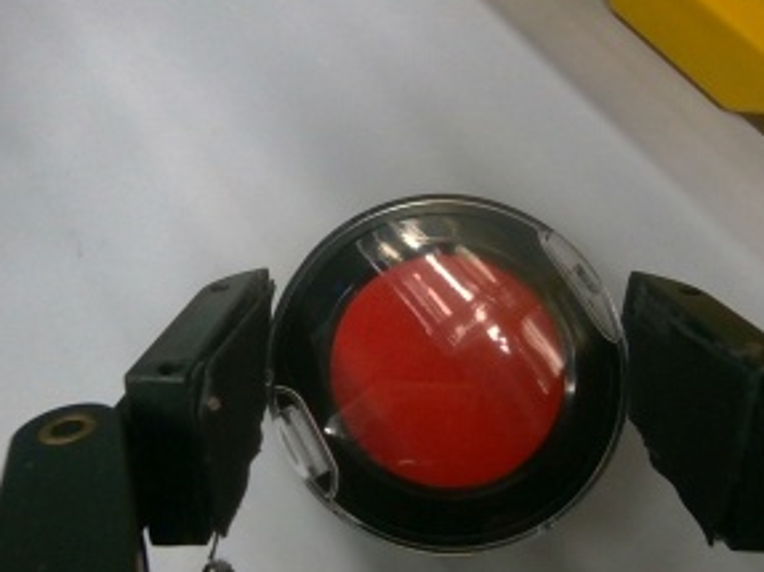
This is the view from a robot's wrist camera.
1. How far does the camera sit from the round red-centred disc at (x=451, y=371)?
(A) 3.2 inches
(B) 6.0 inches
(A) 3.2 inches
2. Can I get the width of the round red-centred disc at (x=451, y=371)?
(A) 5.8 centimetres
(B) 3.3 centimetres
(B) 3.3 centimetres
